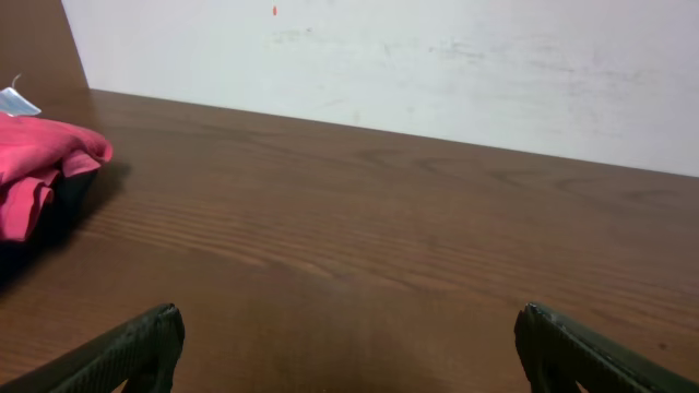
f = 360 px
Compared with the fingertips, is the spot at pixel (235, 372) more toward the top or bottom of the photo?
Bottom.
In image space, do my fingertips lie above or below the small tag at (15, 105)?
Below.
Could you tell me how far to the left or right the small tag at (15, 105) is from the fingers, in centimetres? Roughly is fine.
Left 33 centimetres.
